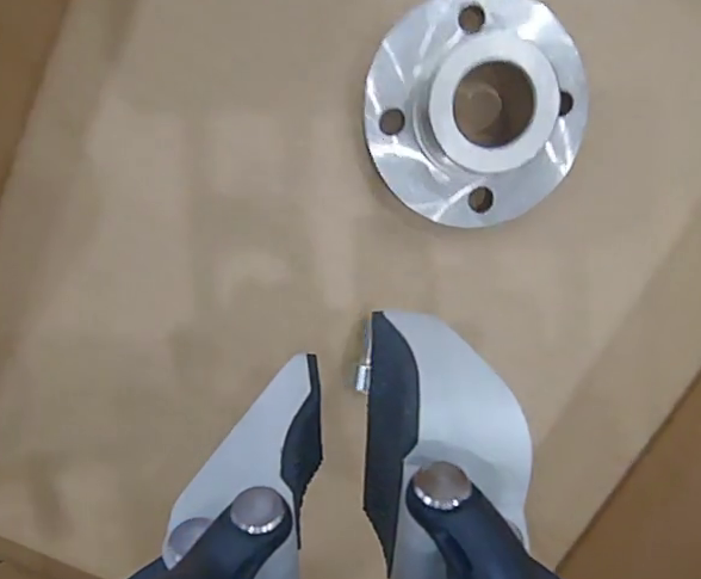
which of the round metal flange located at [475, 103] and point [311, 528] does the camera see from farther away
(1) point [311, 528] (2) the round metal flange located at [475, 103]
(1)

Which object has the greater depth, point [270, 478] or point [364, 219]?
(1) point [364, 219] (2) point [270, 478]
(1)

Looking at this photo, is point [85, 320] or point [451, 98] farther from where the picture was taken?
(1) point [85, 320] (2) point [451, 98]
(1)

